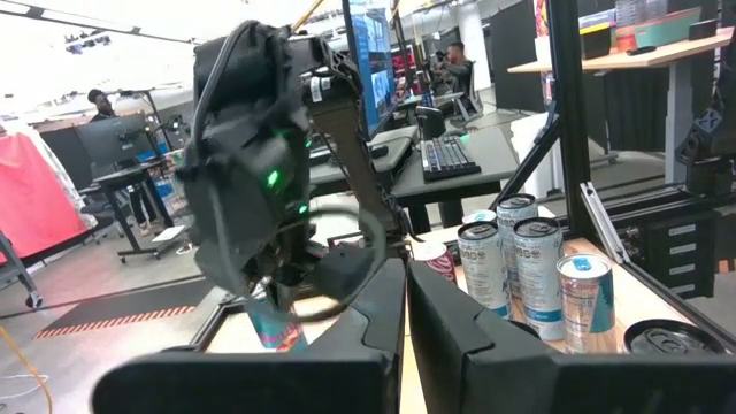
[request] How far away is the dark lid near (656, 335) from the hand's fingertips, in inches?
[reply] around 10 inches
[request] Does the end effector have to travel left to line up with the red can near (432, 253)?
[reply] nope
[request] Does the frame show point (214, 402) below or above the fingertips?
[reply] below
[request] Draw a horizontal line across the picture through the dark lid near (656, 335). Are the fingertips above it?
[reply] yep
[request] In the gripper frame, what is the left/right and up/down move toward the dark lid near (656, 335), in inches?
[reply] 8 inches right and 5 inches down
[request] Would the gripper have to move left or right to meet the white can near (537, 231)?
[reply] right
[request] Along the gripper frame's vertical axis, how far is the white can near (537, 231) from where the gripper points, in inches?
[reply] 5 inches down
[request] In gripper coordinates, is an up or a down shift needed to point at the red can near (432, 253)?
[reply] down
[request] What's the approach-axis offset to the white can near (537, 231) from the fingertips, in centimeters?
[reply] around 32 centimeters
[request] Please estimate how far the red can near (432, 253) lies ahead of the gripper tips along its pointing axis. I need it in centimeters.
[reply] around 38 centimeters
